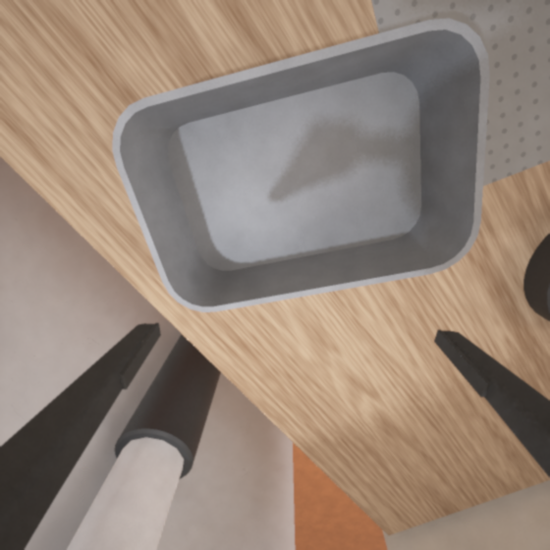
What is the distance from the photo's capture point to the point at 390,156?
0.204 meters

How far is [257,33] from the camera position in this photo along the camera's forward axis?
0.182m

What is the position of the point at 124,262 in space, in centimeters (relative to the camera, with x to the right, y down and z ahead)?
(-13.3, -1.1, 24.7)

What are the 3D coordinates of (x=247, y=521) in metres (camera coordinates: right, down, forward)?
(-0.041, 0.369, 0.419)

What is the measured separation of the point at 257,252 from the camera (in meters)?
0.236

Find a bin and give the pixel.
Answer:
[313, 169]

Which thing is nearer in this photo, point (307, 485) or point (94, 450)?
point (94, 450)

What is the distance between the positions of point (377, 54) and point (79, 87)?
0.200 m

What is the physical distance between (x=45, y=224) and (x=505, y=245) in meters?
0.573

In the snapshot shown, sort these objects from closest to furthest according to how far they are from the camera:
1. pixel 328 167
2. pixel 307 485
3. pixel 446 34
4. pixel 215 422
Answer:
pixel 446 34, pixel 328 167, pixel 215 422, pixel 307 485

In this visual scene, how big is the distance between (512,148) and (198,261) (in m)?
0.250

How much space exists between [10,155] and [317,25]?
0.804 feet

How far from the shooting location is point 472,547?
0.341 m

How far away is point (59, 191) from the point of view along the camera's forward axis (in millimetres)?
226

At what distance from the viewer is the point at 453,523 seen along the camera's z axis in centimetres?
36.8

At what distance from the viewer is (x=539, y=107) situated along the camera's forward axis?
19.2cm

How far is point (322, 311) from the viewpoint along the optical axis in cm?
25.9

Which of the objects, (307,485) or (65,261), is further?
(307,485)
